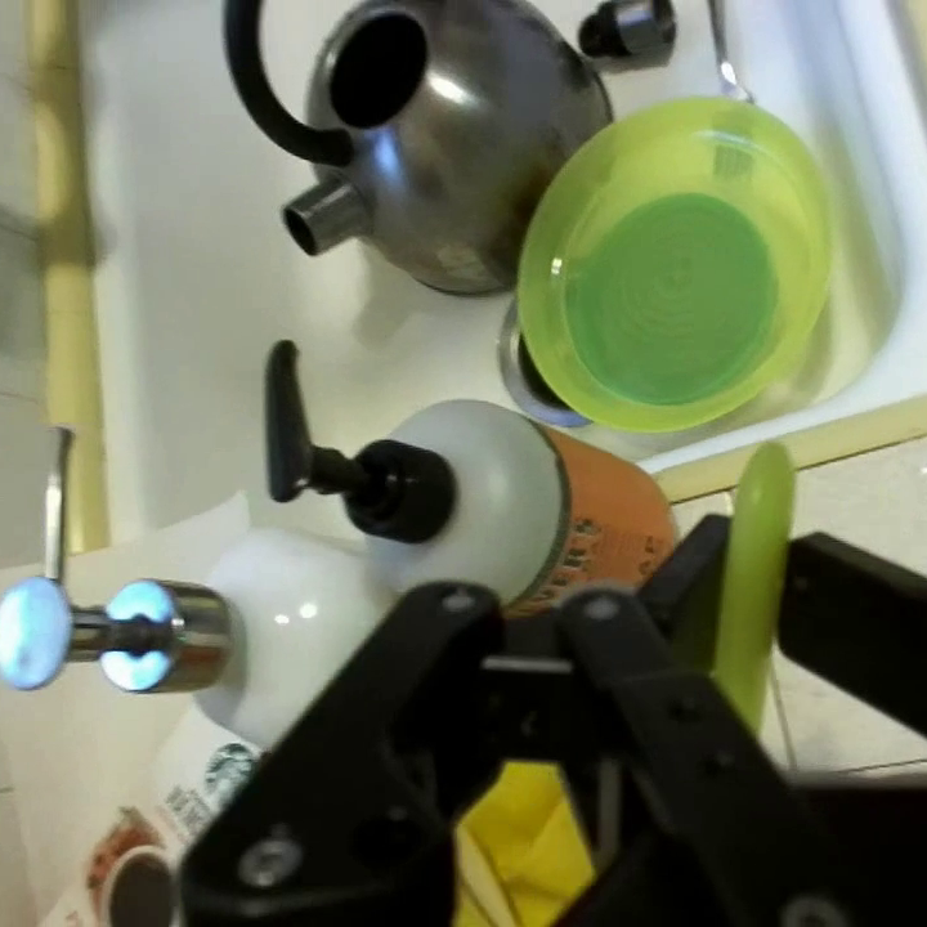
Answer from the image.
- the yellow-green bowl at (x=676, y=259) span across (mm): 179
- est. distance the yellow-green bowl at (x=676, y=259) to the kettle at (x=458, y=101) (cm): 15.9
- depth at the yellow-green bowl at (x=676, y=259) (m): 0.529
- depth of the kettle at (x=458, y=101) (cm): 54.9
